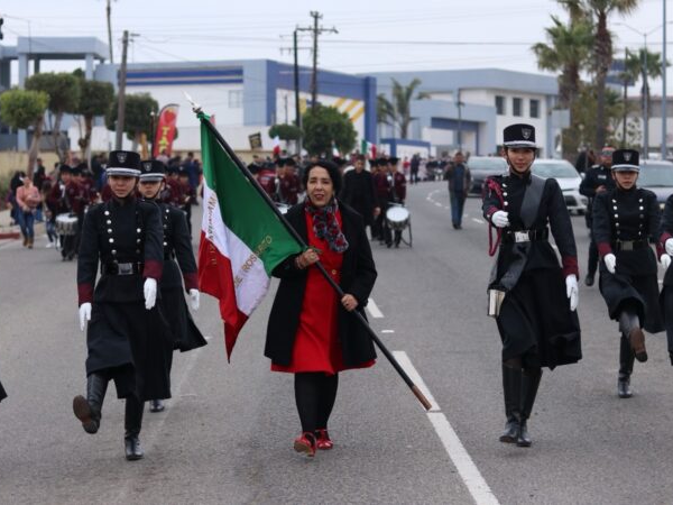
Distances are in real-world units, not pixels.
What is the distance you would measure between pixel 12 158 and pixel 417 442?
50.9 meters

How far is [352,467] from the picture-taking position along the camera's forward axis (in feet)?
26.4

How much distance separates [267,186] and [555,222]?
19.1 metres

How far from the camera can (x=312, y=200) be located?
27.9ft

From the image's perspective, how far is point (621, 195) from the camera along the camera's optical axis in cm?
1068

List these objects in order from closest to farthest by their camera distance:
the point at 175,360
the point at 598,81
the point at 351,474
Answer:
the point at 351,474, the point at 175,360, the point at 598,81

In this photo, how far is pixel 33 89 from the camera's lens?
6138 centimetres

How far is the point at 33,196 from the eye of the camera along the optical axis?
29.4m

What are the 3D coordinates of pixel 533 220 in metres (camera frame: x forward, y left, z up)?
(8.82, -1.25, 0.20)

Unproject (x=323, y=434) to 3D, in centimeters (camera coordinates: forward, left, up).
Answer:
(861, 8, -113)

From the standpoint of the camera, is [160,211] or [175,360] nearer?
[160,211]

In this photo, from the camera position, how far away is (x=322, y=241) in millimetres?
8547

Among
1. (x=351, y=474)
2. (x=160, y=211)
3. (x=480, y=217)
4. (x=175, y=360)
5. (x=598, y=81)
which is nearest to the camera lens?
(x=351, y=474)

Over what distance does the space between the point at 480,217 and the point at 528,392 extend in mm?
30542

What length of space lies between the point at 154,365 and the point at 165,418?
1.48 m

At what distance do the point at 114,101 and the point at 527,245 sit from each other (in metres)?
64.1

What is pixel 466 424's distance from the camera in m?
9.36

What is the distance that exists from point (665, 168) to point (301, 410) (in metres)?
25.0

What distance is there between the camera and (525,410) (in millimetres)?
8661

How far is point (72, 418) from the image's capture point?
9.91m

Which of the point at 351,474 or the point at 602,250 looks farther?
the point at 602,250

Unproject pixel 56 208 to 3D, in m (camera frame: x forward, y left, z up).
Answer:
(28.71, 5.82, 0.92)

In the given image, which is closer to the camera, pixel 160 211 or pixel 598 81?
pixel 160 211
